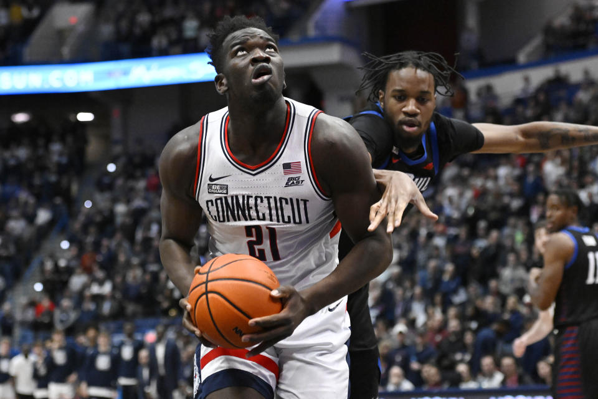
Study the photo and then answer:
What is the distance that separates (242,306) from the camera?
9.52 feet

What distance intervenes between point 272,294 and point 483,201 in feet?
36.5

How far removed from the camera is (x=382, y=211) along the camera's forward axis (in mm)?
3156

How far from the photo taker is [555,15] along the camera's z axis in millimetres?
19875

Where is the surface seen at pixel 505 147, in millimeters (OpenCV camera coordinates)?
(1242, -313, 4711)

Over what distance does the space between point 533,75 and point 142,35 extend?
11345 mm

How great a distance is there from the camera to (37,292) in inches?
700

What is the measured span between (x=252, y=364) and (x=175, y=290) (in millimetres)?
11744

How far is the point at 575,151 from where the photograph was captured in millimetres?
13047

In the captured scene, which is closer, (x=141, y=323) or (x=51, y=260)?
(x=141, y=323)

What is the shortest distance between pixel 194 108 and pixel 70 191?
16.4 ft

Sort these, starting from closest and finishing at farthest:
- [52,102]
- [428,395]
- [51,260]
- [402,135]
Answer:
[402,135] → [428,395] → [51,260] → [52,102]

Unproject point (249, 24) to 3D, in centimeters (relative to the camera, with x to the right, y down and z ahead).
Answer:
(-21, -74, 334)

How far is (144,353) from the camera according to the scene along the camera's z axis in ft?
41.1

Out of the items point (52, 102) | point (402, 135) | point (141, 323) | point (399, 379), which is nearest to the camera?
point (402, 135)

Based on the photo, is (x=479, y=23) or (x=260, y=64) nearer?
(x=260, y=64)

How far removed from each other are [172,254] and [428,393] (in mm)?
5206

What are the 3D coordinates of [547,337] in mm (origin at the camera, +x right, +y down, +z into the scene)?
(3112, 1730, 9820)

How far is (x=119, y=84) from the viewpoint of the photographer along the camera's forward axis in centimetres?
2203

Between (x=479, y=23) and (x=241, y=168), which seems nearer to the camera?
(x=241, y=168)

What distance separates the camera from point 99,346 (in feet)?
41.9

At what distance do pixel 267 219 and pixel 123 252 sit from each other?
47.4 feet

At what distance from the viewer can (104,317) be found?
607 inches
